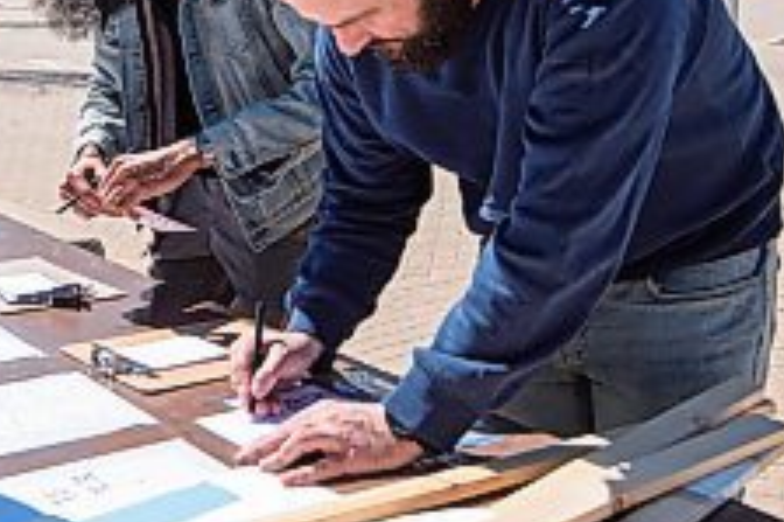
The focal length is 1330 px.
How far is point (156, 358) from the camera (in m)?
1.962
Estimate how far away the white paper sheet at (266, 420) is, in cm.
177.1
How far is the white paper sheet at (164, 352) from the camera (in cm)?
205.7
